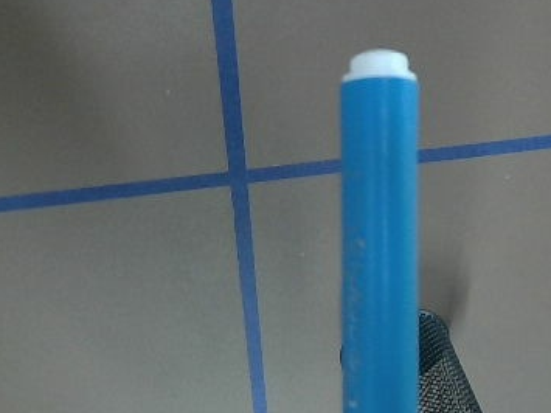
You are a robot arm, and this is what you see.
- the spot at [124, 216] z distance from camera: 41.4 centimetres
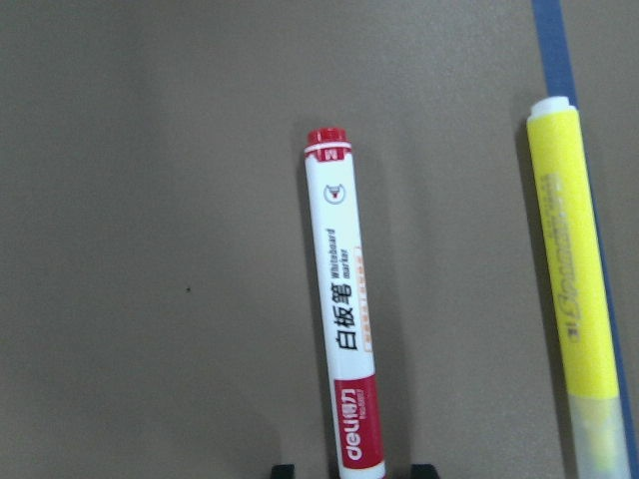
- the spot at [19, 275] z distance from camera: 15.6 centimetres
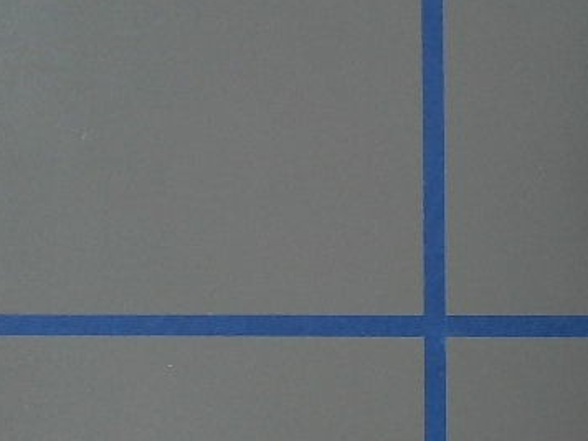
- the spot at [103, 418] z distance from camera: 35.7 centimetres
